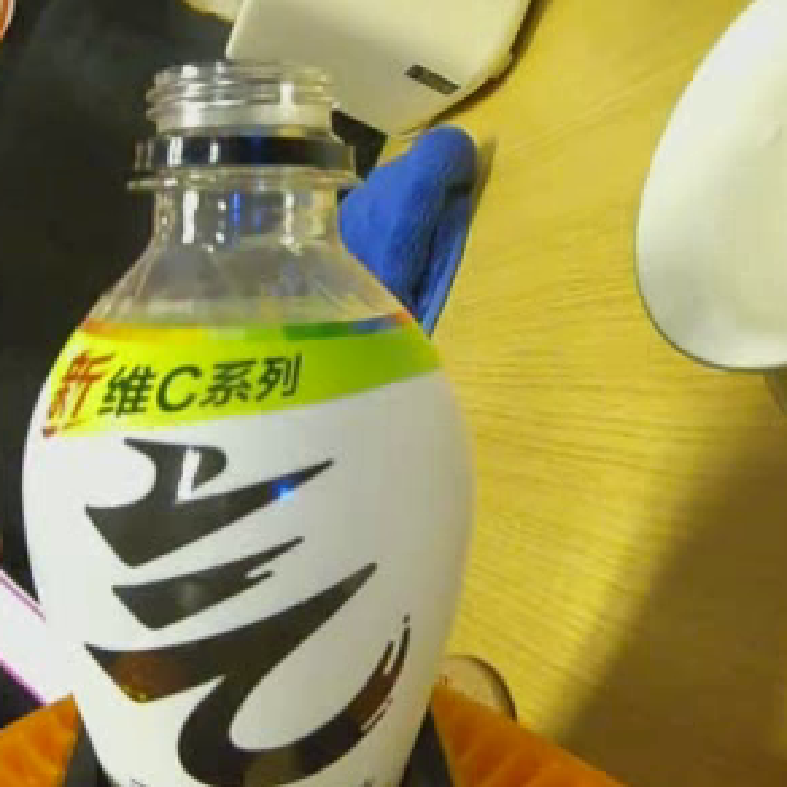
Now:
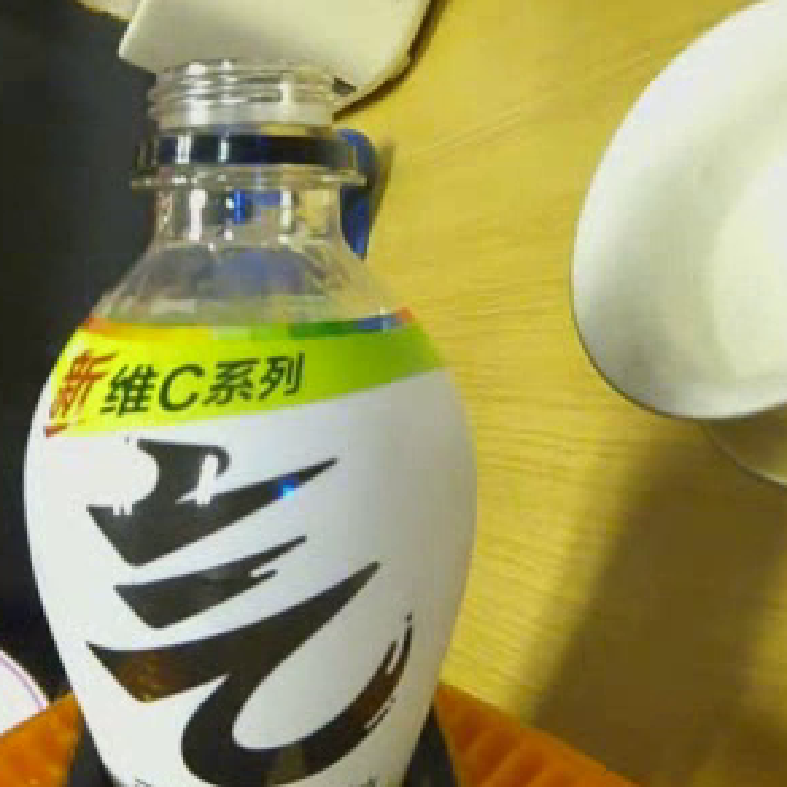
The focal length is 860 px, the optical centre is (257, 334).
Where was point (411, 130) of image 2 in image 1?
[512, 126]
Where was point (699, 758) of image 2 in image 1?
[751, 762]
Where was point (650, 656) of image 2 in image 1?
[713, 652]
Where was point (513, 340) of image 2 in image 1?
[599, 329]
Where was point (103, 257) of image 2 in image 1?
hidden
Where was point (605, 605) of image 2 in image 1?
[671, 597]
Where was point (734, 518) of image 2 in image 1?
out of view
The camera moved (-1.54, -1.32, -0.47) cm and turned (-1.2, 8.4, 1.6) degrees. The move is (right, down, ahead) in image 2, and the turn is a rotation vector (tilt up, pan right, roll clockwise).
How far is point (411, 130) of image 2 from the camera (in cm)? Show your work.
Match in image 1: (512, 126)
Lens distortion: too large to triangulate
Depth by eye ≈ 46.1 cm
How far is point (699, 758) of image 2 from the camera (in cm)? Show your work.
Match in image 1: (751, 762)
Lens distortion: too large to triangulate
Depth by eye ≈ 13.8 cm
